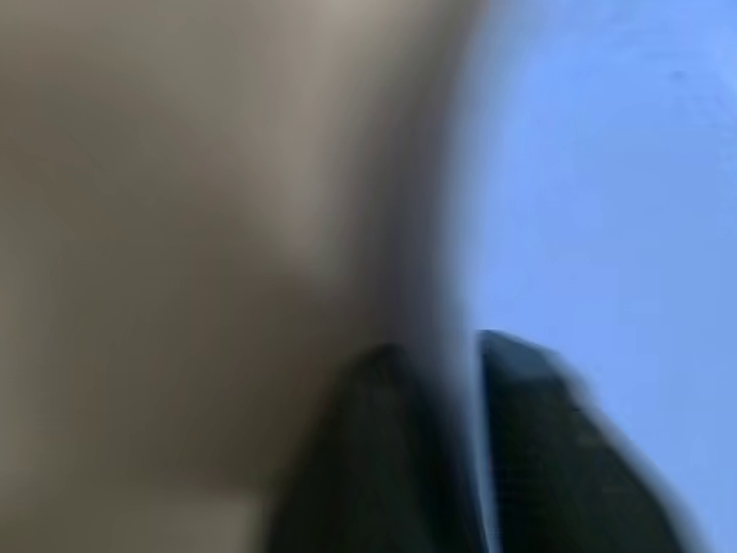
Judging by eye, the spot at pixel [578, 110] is 0.140 metres from the camera.
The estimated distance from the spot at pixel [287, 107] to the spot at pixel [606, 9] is 0.084 metres.
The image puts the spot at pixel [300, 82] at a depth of 0.109 metres.
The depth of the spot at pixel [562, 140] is 0.134 metres.
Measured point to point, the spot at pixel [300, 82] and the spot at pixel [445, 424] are 0.059 metres apart.
